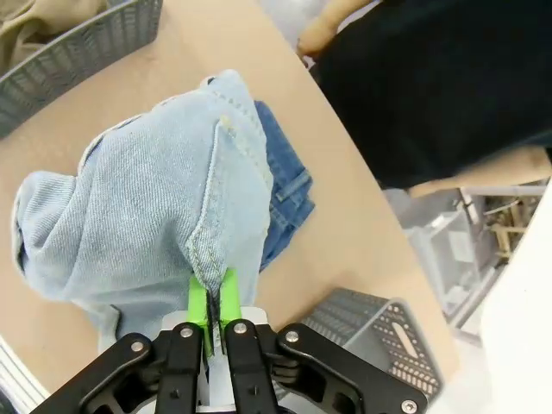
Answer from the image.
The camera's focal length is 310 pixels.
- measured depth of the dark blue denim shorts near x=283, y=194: 15.7 inches
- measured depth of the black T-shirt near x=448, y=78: 14.0 inches
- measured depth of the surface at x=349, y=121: 21.9 inches
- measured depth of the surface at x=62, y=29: 9.5 inches
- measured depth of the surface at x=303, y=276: 17.3 inches
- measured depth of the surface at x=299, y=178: 15.9 inches
